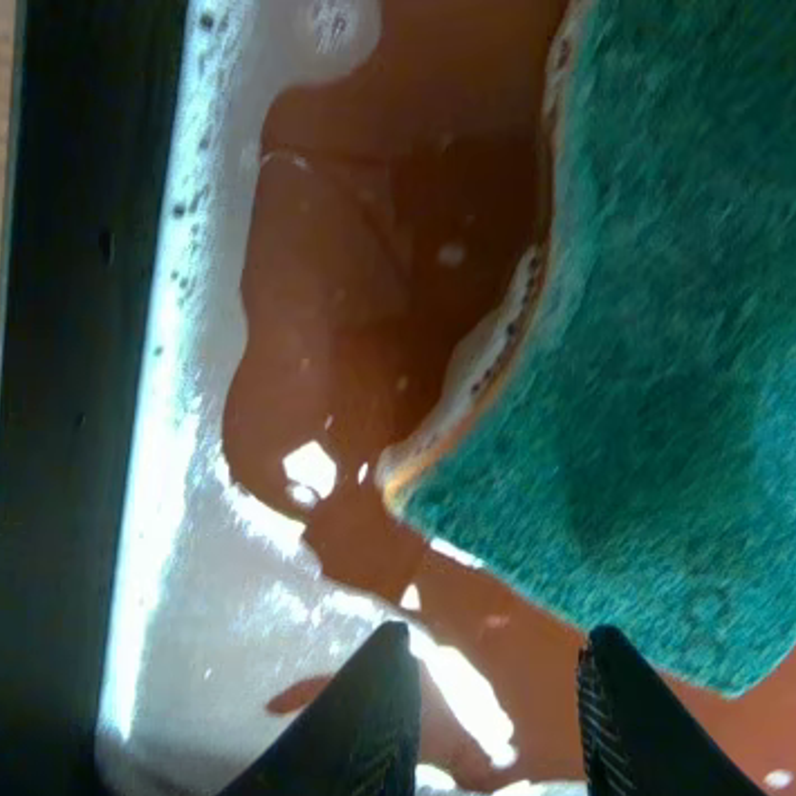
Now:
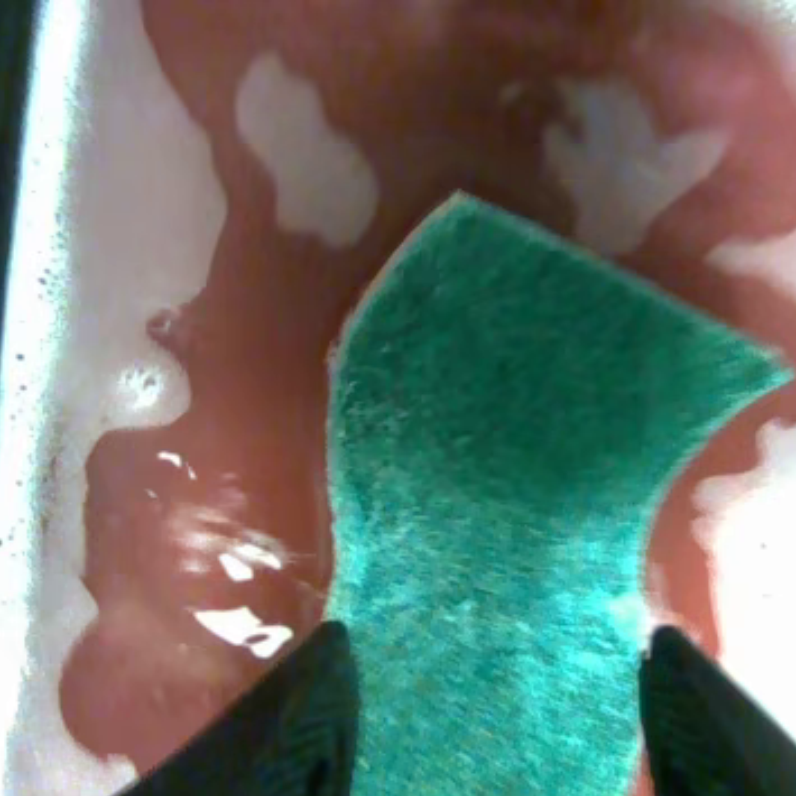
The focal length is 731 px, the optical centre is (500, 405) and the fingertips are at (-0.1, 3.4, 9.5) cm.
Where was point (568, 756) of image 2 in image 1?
[794, 519]
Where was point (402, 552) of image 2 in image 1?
[637, 253]
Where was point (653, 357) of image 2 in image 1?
out of view
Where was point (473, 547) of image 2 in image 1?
[729, 248]
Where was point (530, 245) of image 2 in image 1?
out of view
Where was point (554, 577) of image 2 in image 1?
out of view
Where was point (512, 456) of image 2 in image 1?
out of view
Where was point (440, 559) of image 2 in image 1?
[683, 264]
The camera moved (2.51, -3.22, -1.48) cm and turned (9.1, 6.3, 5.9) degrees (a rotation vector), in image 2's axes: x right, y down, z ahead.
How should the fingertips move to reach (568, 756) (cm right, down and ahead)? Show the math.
Same point in image 1: (794, 519)
Lens distortion: small
Corrected for the turn = (794, 519) rotated by (-9.1, -6.3, -5.9) degrees = (728, 608)
Shift in x = 728 - 568 = 160 px
Pixels from centre = 728 - 500 = 228 px
Depth = (focal length * move right - pixels from centre * move ahead) / shift = (731 * 2.51 - 228 * (-1.48)) / 160 = (1834.81 - (-337.44)) / 160 = 2172.25 / 160 = 13.6 cm
Right of the camera = (x - centre x) * depth / focal length = (568 - 500) * 13.6 / 731 = 1.3 cm
Down from the camera = (y - centre y) * depth / focal length = (756 - 405) * 13.6 / 731 = 6.5 cm
Offset = (right, down, depth) - fingertips = (1.3, 6.5, 13.6) - (-0.1, 3.4, 9.5) = (1.4, 3.1, 4.1) cm
Would the fingertips close on that exact spot? no
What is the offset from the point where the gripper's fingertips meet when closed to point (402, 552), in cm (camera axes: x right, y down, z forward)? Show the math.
Same point in image 1: (637, 253)
Lens distortion: small
Corrected for the turn = (637, 253) rotated by (-9.1, -6.3, -5.9) degrees = (543, 364)
Shift in y = 364 - 552 = -188 px
Pixels from centre = 364 - 405 = -41 px
Depth = (focal length * move down - pixels from centre * move ahead) / shift = (731 * (-3.22) - (-41) * (-1.48)) / (-188) = (-2353.82 - 60.68) / (-188) = -2414.5 / (-188) = 12.8 cm
Right of the camera = (x - centre x) * depth / focal length = (402 - 500) * 12.8 / 731 = -1.7 cm
Down from the camera = (y - centre y) * depth / focal length = (552 - 405) * 12.8 / 731 = 2.6 cm
Offset = (right, down, depth) - fingertips = (-1.7, 2.6, 12.8) - (-0.1, 3.4, 9.5) = (-1.6, -0.8, 3.3) cm
Would the fingertips close on that exact spot? no
